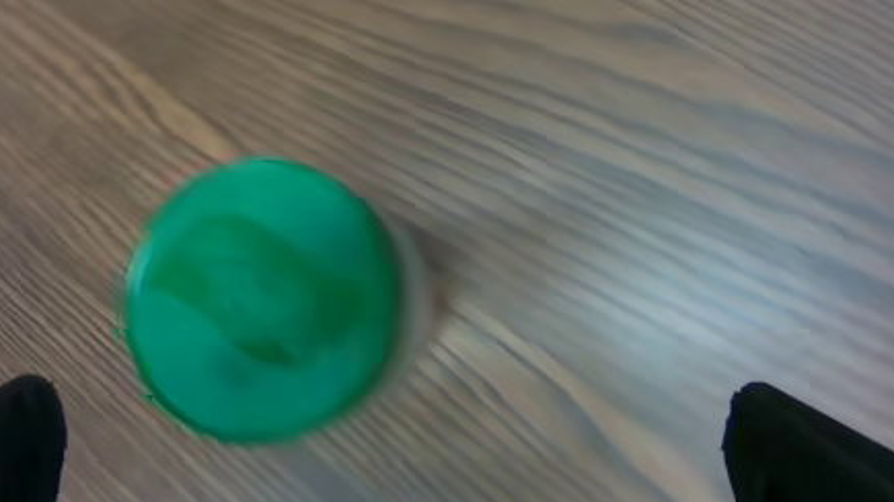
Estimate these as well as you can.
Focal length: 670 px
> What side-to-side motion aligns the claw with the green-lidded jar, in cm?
left 3.0
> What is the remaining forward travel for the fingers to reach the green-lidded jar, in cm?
5.2
